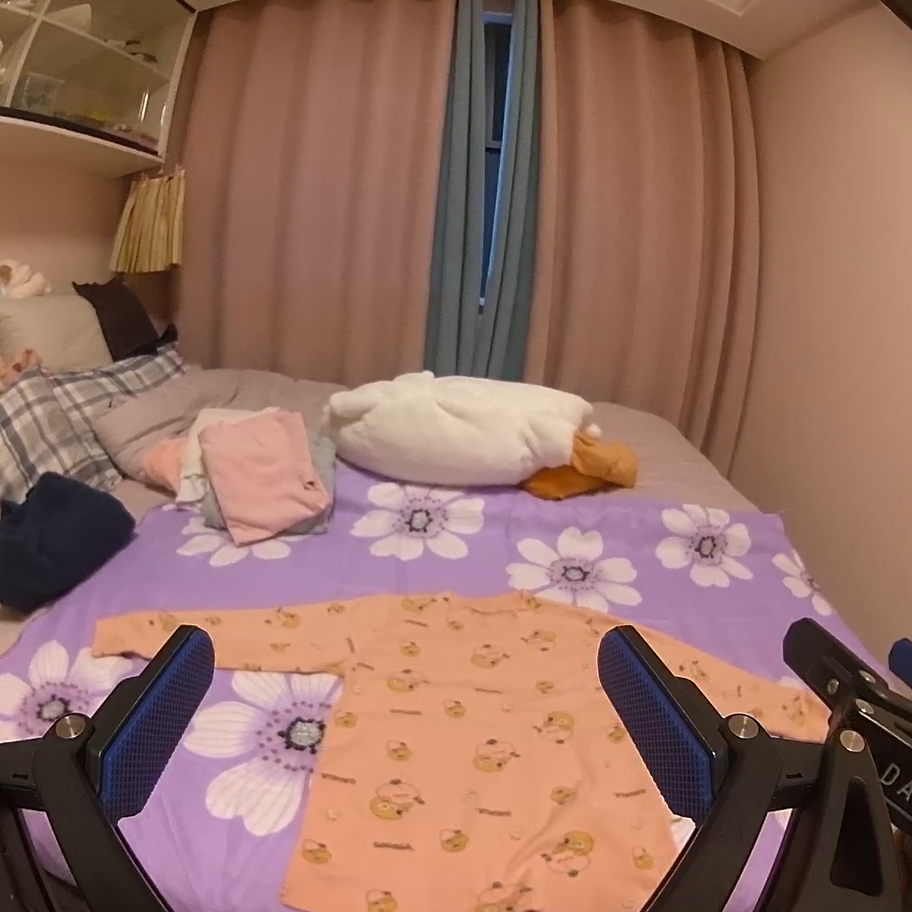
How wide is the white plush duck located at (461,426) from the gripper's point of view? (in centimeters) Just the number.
21.2
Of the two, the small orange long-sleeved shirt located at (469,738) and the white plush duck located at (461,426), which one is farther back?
white plush duck
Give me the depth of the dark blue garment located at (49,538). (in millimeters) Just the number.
561
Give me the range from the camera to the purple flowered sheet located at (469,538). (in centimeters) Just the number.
81.9
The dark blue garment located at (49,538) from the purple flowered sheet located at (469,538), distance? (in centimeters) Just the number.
72.7
